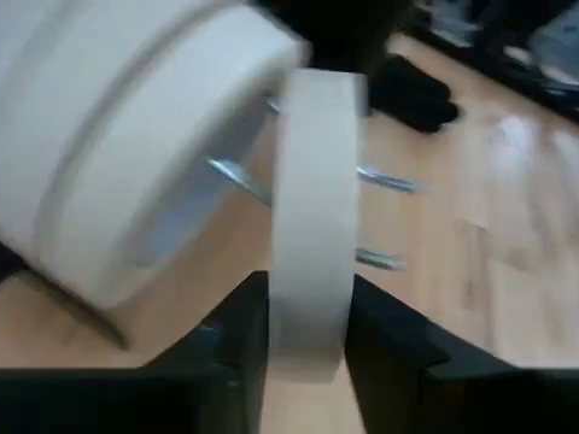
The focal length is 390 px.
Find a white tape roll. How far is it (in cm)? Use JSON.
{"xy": [310, 206], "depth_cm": 8.4}
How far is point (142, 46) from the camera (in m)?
0.090
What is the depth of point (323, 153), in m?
0.087
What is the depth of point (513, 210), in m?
0.384
